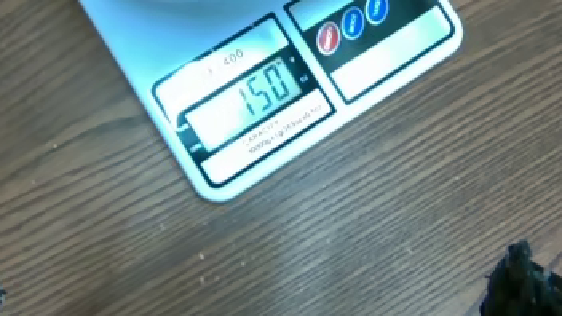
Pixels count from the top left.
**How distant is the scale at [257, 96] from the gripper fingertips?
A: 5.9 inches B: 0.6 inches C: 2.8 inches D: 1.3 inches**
A

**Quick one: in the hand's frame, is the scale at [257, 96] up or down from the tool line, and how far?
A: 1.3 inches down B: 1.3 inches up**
A

